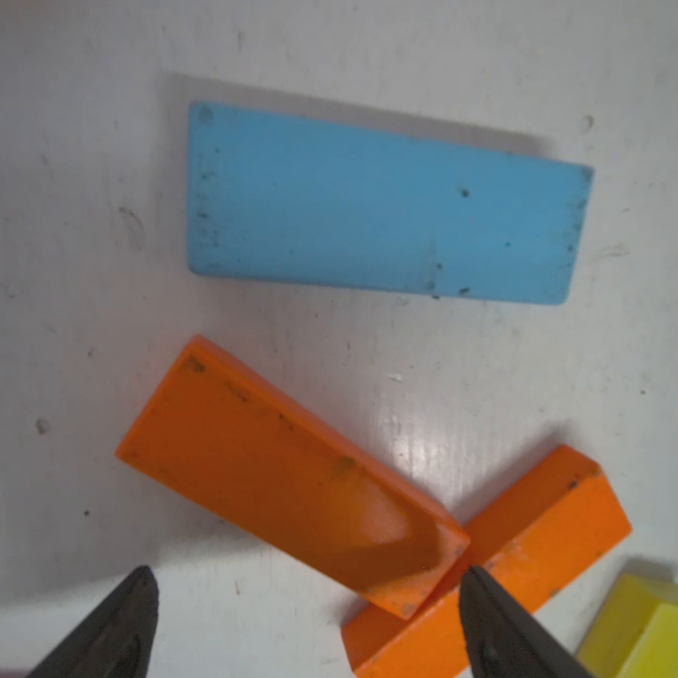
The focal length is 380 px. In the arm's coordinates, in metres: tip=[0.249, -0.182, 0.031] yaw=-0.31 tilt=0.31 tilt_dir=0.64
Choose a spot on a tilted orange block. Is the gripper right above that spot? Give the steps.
Tilted orange block: pixel (281, 470)
Where the gripper would land: (290, 572)
Error right in the picture ≈ -0.003 m
Error up in the picture ≈ 0.028 m
Picture right, in the arm's axes = (cos(yaw), sin(yaw)) = (cos(-0.31), sin(-0.31)) = (0.952, -0.305)
Picture up, in the arm's axes = (-sin(yaw), cos(yaw)) = (0.305, 0.952)
Move = error right × picture right + error up × picture up = -0.003 × (0.952, -0.305) + 0.028 × (0.305, 0.952) = (0.006, 0.028) m
Target = tip + move = (0.249, -0.182) + (0.006, 0.028) = (0.255, -0.154) m
Distance to move = √(0.006² + 0.028²) = 0.029 m
Lined up (within 0.02 m)? 0.029 ≥ 0.02, so no
